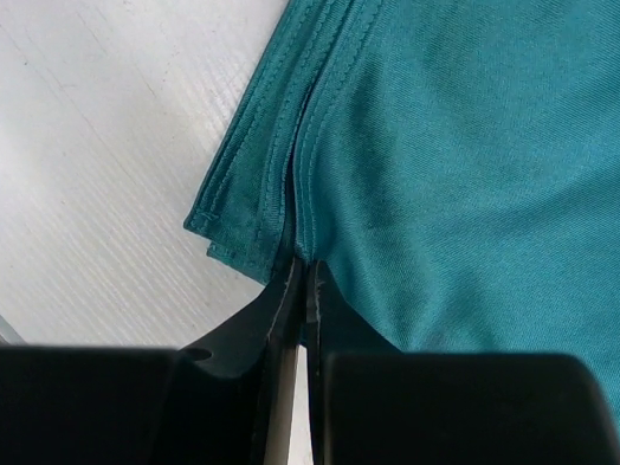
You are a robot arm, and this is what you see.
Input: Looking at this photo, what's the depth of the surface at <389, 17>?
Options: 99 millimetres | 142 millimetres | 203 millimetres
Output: 142 millimetres
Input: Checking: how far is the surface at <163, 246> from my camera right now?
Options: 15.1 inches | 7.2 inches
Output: 7.2 inches
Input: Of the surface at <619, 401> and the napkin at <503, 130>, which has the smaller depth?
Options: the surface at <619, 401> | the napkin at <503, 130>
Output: the napkin at <503, 130>
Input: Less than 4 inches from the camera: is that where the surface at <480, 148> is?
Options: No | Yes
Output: No
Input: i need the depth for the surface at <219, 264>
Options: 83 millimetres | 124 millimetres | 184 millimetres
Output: 184 millimetres
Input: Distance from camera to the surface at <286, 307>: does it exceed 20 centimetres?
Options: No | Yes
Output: No
